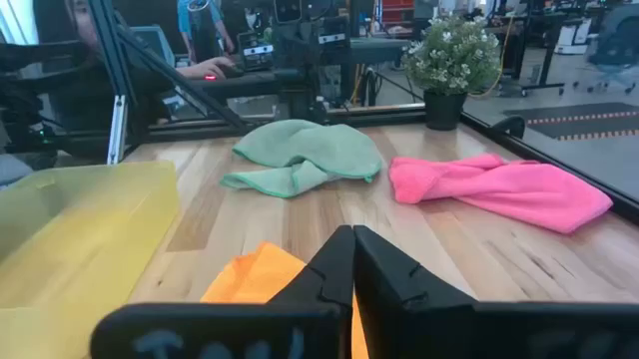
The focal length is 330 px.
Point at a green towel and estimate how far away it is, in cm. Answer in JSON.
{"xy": [318, 154], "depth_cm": 53.1}
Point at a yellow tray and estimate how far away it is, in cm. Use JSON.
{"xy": [87, 215], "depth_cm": 44.3}
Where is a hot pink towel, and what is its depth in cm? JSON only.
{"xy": [524, 189], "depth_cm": 41.3}
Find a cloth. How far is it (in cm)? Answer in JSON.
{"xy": [258, 273], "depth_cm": 30.6}
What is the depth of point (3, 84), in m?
0.656
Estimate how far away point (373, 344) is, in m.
0.078
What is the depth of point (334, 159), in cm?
51.1
